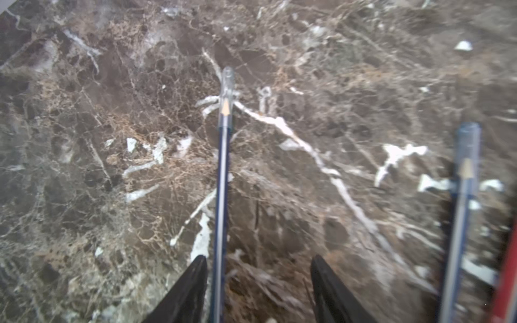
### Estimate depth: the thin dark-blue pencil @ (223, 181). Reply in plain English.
The distance between the lens and the thin dark-blue pencil @ (223, 181) is 12.0 cm.

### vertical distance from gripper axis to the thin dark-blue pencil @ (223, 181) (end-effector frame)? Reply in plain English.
In the eye-in-hand camera, the up/down gap between the gripper's aim and the thin dark-blue pencil @ (223, 181) is 2.4 cm up.

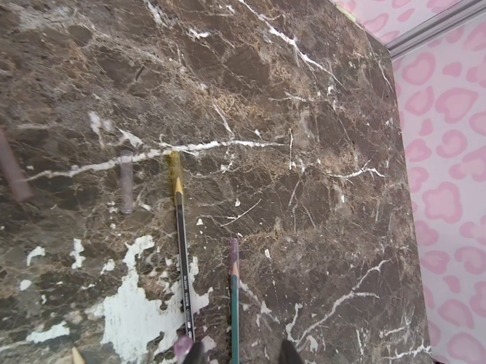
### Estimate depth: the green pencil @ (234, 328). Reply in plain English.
The distance between the lens and the green pencil @ (234, 328) is 26.5 cm.

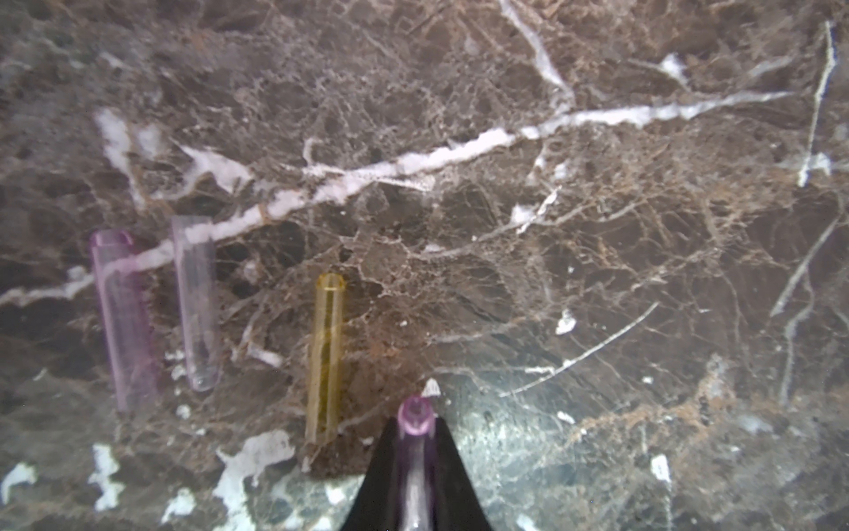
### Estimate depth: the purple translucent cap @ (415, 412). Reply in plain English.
The distance between the lens and the purple translucent cap @ (415, 412) is 8.7 cm.

